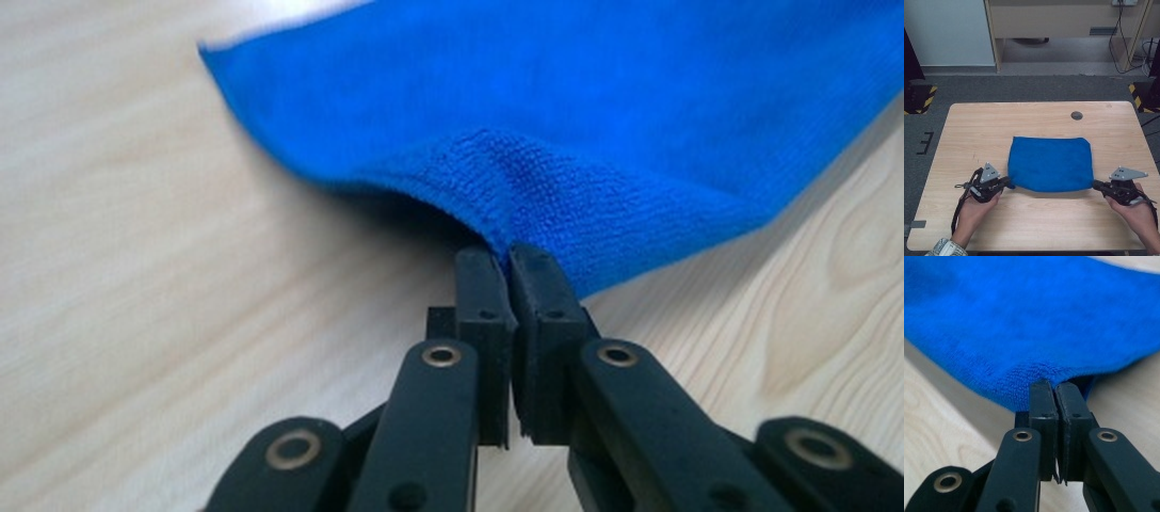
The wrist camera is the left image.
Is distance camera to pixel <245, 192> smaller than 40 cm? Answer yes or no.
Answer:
Yes
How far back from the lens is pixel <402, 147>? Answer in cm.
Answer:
19.6 cm.
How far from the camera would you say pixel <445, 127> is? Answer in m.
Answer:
It's 0.203 m away.
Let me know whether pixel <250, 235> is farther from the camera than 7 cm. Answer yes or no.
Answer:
Yes
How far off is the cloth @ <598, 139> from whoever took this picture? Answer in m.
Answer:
0.198 m.
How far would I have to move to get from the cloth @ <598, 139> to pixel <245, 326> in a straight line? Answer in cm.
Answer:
~15.7 cm
